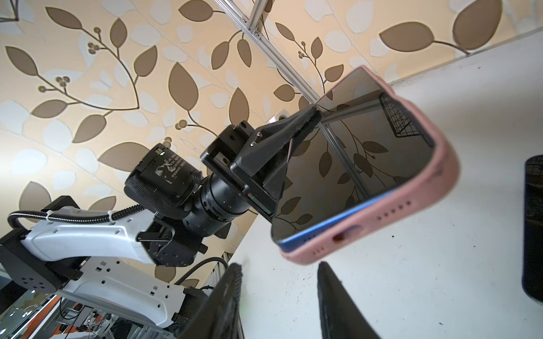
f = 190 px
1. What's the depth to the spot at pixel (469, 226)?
That's 23.1 cm.
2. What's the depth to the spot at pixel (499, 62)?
That's 32.1 cm.
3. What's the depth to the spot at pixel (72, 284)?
That's 31.3 cm.
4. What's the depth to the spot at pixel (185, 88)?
That's 69.0 cm.
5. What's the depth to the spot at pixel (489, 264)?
That's 20.1 cm.
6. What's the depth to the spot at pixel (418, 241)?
That's 26.4 cm.
